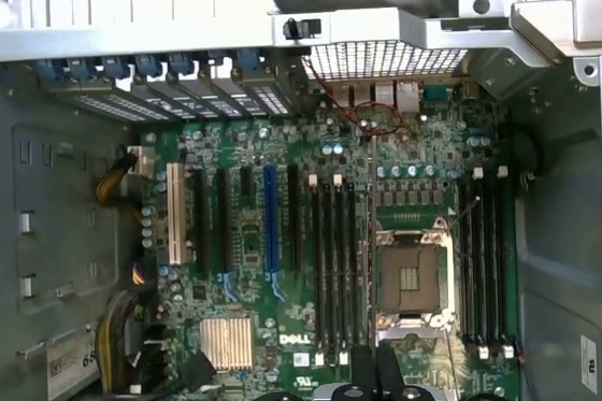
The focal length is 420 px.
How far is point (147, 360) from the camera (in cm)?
35.9
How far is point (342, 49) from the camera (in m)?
0.266
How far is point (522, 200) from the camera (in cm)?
34.8
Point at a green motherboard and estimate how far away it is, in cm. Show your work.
Location: (298, 211)
Edges: (159, 274), (513, 238)
Apparent size = √((513 - 159)² + (274 - 238)²) = 356 px
Actual size ≈ 30.6 cm
Depth = focal length · actual size / apparent size = 420 · 30.6 / 356 = 36.1 cm
